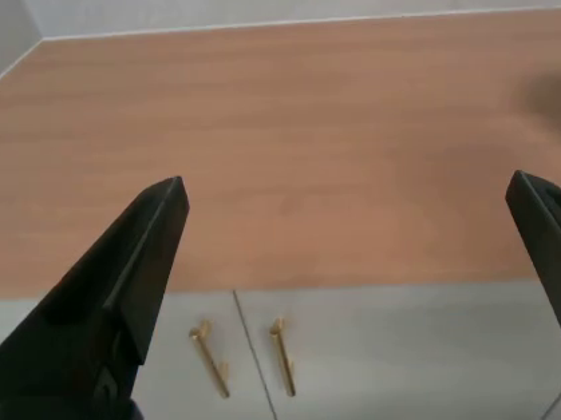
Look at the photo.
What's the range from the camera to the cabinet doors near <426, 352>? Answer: About 0.500 m
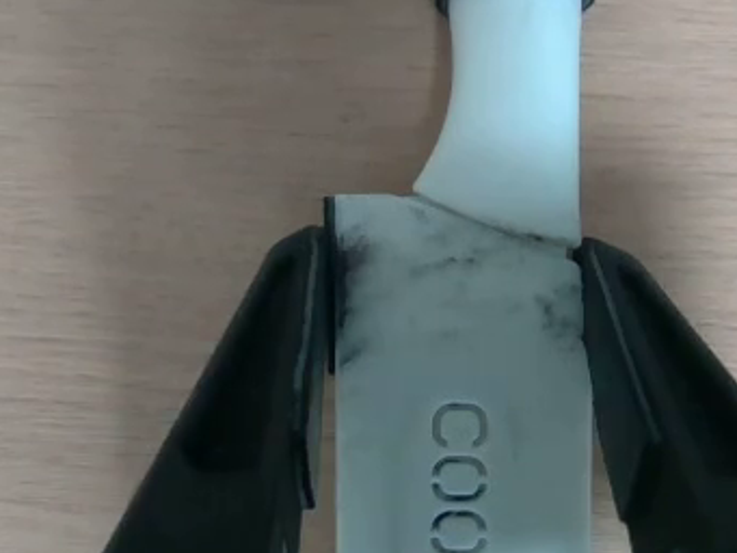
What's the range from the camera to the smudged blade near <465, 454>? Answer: About 0.116 m
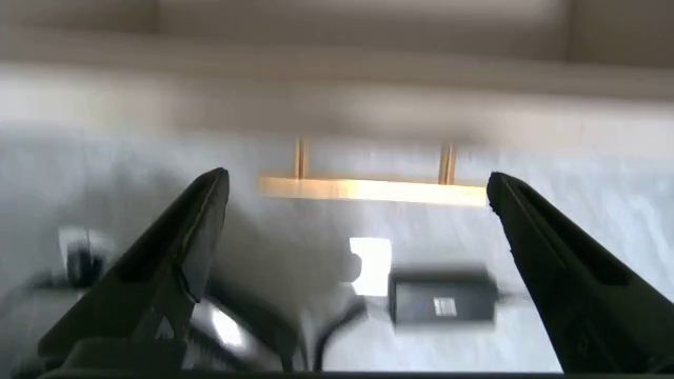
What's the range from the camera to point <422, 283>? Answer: About 0.700 m
